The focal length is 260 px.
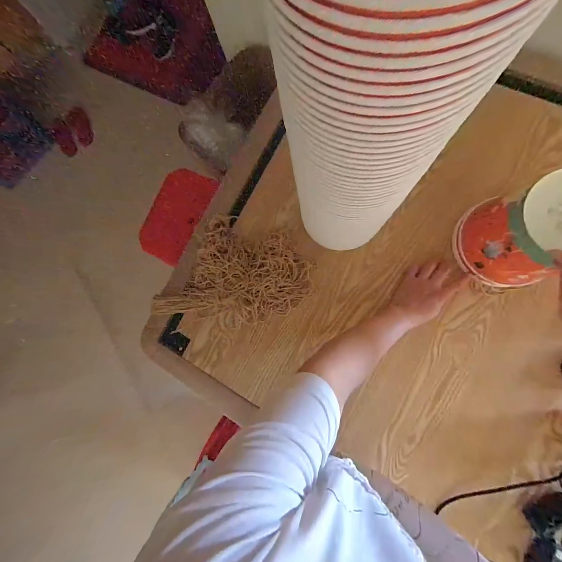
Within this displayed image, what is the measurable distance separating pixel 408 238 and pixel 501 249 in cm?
15.2

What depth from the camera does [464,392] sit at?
1.564 feet

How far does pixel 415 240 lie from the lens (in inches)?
20.36

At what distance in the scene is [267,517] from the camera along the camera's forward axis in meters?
0.176

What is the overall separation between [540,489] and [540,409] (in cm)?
13.3

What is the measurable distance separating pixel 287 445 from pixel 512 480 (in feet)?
1.655

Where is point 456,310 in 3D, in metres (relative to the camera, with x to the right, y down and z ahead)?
(0.331, 0.056, 0.487)

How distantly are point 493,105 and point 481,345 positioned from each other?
45.4 cm

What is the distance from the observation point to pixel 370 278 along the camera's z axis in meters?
0.523

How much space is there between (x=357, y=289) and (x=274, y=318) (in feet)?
0.584

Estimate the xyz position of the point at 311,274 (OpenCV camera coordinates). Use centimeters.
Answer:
(6.1, -1.4, 52.0)

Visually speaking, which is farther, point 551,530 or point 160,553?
point 551,530

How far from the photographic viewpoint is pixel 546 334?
0.459 metres

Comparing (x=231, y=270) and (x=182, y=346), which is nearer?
(x=231, y=270)

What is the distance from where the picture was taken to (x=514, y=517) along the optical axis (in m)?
0.450

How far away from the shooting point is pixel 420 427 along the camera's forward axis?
0.481 meters

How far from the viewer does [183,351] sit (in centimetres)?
55.7

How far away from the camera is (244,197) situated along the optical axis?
56.7cm

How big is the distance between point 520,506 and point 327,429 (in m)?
0.475

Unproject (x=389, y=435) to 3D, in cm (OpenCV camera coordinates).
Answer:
(20.3, 28.9, 48.3)

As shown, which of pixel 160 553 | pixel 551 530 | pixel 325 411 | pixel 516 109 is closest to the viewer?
pixel 160 553

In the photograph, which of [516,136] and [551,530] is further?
[516,136]

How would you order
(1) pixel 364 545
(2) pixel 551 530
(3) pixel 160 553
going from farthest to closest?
(2) pixel 551 530
(1) pixel 364 545
(3) pixel 160 553
